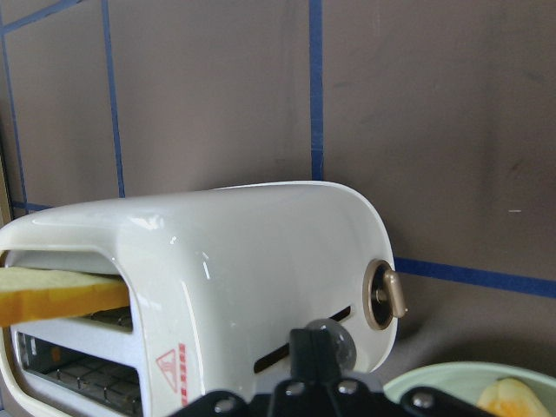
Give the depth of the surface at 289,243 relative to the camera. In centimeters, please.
Roughly 17.4 centimeters.
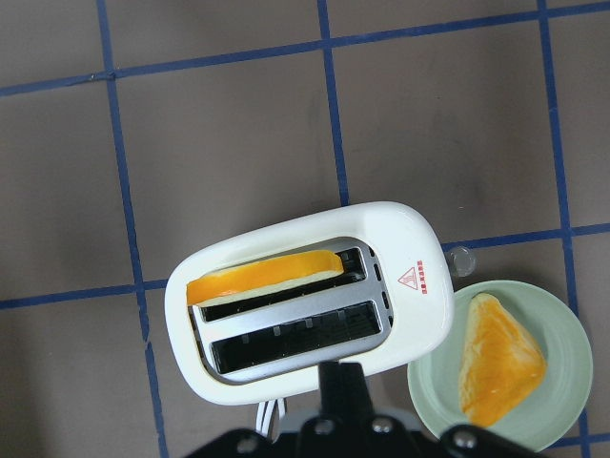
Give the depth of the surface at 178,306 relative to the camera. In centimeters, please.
Roughly 33.7 centimeters.
